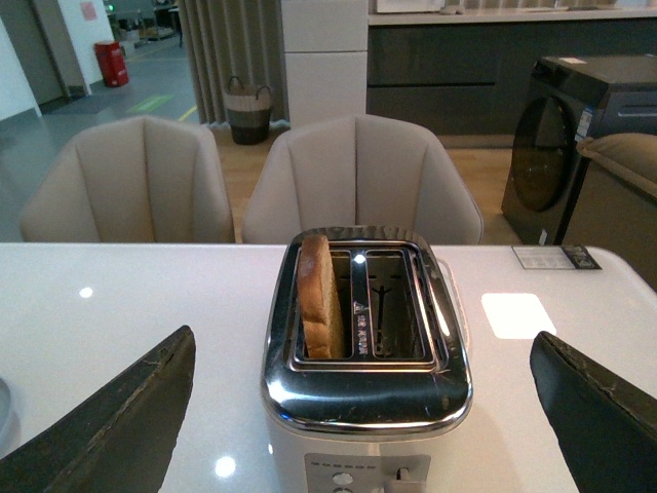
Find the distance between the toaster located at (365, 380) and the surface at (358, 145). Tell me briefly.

It's about 27.0 in.

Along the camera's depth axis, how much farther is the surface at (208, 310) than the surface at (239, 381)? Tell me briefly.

Roughly 4.7 in farther from the camera.

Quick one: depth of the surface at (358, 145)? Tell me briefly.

Estimated at 34.7 in.

